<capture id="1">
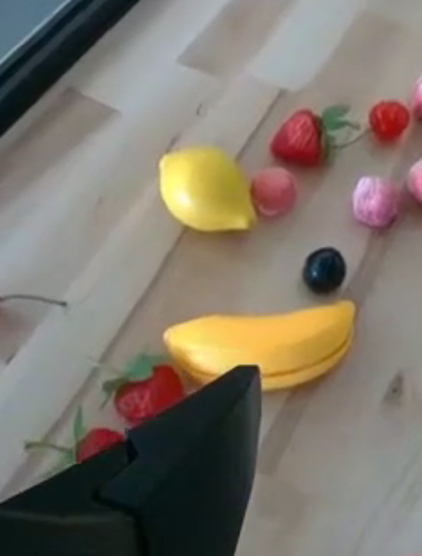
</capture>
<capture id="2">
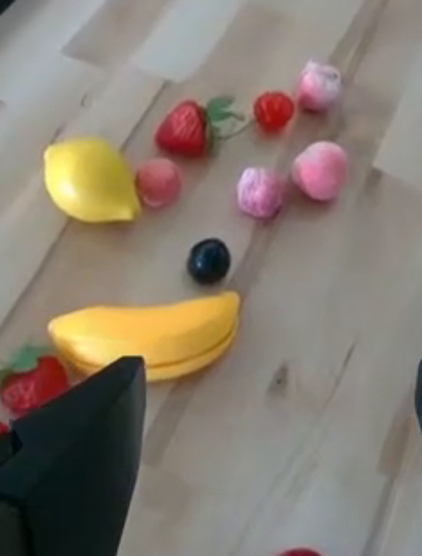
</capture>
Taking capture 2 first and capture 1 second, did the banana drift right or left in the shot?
right

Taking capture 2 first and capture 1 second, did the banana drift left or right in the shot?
right

